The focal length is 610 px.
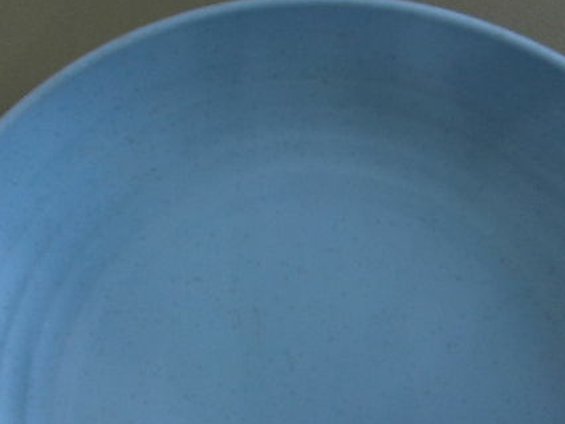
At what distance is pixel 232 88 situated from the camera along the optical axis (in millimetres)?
157

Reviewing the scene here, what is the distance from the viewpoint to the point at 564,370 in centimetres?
15.5

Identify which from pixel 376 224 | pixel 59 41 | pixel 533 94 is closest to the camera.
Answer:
pixel 533 94

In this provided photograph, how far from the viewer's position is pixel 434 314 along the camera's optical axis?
16.0 centimetres

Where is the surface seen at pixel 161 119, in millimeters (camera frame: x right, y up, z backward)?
(-32, 24, -160)

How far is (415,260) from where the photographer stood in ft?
0.53

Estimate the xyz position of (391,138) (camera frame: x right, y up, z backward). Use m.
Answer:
(0.028, 0.019, -0.159)

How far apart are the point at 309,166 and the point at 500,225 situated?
52mm

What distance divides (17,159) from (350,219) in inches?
3.41

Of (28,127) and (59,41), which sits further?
(59,41)

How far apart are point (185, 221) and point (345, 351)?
0.06 m

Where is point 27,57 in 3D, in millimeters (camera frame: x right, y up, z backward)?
(-77, 47, -185)

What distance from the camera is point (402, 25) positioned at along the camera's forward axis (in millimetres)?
141

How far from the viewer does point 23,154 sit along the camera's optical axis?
15.5 centimetres

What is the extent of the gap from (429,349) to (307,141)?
63mm

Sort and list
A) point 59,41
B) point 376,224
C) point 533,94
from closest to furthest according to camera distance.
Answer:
point 533,94, point 376,224, point 59,41

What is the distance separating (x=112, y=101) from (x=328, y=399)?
9.6cm

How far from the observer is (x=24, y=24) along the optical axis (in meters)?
0.18

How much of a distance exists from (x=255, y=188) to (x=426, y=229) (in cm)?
4.7

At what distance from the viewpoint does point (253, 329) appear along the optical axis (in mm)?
168

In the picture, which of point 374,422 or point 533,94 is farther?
point 374,422

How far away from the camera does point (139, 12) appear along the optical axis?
17.9cm
